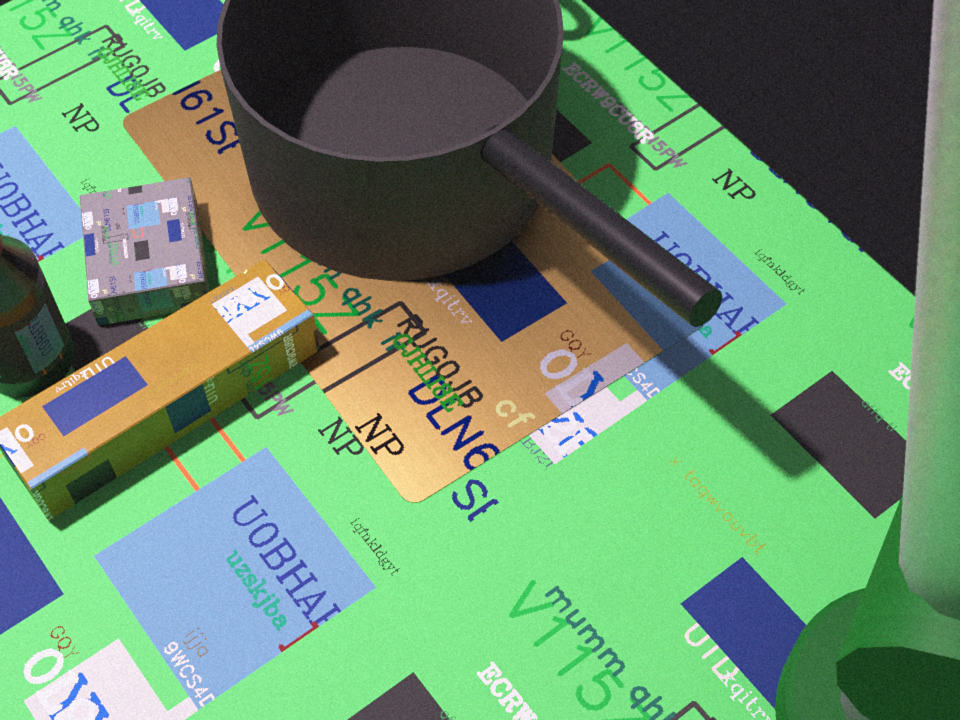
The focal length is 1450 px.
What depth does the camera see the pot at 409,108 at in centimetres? The depth is 95.3 centimetres.
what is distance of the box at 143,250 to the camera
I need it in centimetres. The box at 143,250 sits about 86.2 centimetres away.
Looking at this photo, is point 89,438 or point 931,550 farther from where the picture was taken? It's point 89,438.
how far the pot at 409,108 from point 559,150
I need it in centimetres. They're about 10.3 centimetres apart.
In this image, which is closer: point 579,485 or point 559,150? Point 579,485.
